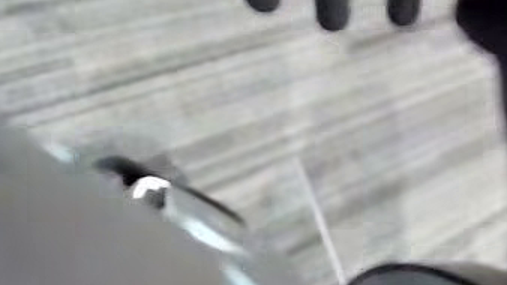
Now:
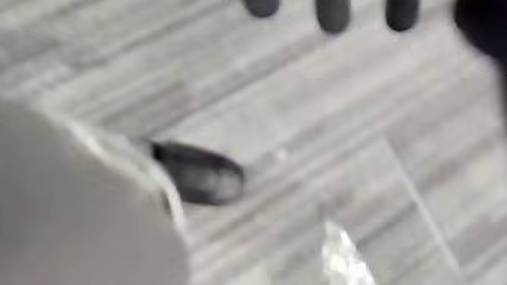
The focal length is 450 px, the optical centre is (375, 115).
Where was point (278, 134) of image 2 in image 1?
[177, 137]
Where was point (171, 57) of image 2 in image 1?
[65, 31]
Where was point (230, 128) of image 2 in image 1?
[120, 121]
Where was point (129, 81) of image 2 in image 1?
[6, 49]
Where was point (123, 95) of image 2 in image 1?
out of view
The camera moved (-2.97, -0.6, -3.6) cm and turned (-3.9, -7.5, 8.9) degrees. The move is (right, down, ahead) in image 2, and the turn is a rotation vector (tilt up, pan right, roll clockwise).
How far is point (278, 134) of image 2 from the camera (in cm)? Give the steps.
In image 1: (177, 137)
Lens distortion: small
Without the rotation = (177, 137) rotated by (3.9, 7.5, -8.9) degrees = (247, 131)
Parallax in x = 247 - 278 = -31 px
Pixels from centre = 247 - 375 = -128 px
Depth = (focal length · move right - pixels from centre · move ahead) / parallax = (450 · (-2.97) - (-128) · (-3.6)) / (-31) = (-1336.5 - 460.8) / (-31) = -1797.3 / (-31) = 58.0 cm
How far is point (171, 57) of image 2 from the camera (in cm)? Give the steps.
In image 1: (65, 31)
Lens distortion: small
Without the rotation = (65, 31) rotated by (3.9, 7.5, -8.9) degrees = (132, 48)
Parallax in x = 132 - 171 = -39 px
Pixels from centre = 132 - 375 = -243 px
Depth = (focal length · move right - pixels from centre · move ahead) / parallax = (450 · (-2.97) - (-243) · (-3.6)) / (-39) = (-1336.5 - 874.8) / (-39) = -2211.3 / (-39) = 56.7 cm
